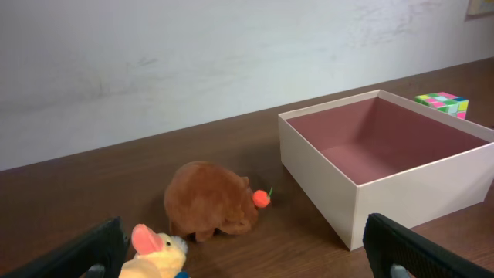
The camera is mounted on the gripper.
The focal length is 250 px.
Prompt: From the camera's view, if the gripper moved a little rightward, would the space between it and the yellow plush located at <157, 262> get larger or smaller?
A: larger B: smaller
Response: A

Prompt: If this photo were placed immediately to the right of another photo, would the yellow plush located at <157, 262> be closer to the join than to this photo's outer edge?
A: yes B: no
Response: A

